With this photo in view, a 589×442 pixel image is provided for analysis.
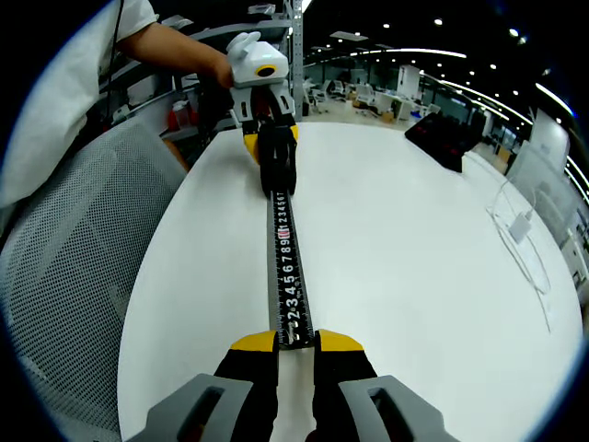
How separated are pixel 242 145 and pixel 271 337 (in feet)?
1.324

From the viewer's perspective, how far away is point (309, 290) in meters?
0.160

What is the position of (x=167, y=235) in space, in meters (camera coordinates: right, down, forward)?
(-0.159, 0.001, 0.203)

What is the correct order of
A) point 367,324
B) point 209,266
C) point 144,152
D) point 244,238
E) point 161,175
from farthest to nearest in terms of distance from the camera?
point 161,175 > point 144,152 > point 244,238 > point 209,266 > point 367,324

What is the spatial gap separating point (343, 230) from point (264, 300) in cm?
11.2

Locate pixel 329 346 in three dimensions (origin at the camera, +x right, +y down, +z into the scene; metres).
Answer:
(0.016, 0.055, 0.083)

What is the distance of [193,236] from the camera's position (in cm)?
20.2

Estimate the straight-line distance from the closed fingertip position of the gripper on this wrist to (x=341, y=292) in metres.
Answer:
0.050

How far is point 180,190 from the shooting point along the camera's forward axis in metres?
0.272

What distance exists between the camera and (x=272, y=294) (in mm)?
157

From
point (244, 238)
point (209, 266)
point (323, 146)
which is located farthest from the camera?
point (323, 146)

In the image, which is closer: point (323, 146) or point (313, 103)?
point (323, 146)

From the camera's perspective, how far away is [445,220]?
0.226m

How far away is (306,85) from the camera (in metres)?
3.380

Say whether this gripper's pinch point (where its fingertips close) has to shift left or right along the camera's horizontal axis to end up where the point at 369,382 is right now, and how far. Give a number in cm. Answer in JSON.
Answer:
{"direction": "right", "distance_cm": 2.1}

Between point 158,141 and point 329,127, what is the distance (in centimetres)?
43.1

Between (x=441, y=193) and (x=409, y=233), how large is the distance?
0.518 ft

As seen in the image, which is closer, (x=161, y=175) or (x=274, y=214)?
(x=274, y=214)

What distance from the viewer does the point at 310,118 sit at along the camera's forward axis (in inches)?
113.33

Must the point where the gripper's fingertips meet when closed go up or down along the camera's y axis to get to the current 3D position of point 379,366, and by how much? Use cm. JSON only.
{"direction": "down", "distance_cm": 3.8}

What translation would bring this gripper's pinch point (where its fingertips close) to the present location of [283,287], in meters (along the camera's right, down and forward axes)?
(-0.014, -0.021, 0.019)

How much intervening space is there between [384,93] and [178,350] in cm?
464.1

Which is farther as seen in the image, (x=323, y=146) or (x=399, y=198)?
(x=323, y=146)

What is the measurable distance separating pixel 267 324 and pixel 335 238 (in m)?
0.111

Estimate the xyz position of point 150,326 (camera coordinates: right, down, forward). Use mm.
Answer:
(-133, 84, 125)

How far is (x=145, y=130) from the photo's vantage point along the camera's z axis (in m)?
0.224

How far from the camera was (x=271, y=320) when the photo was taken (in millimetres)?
140
